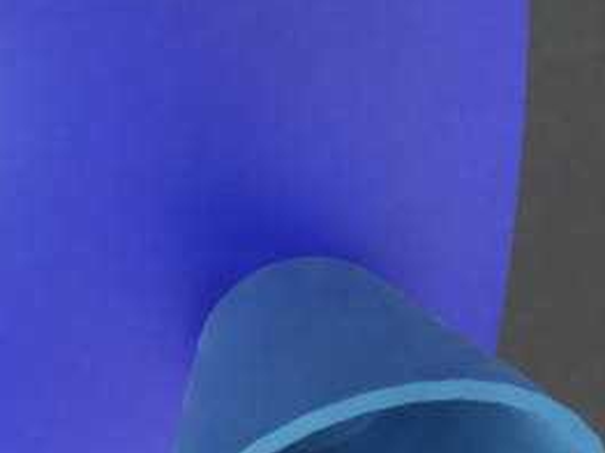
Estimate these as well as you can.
Estimate depth: the point at (416,250).
0.179 m
the depth at the point at (292,229)?
0.171 m
In this photo, does the point at (91,405) lie less than 0.4 m from the point the shot was taken from?
Yes
Distance of the point at (102,174) from the lens?
0.158 m
What is the true 3D distance from the point at (91,405) to the point at (26,387)?
0.019 m
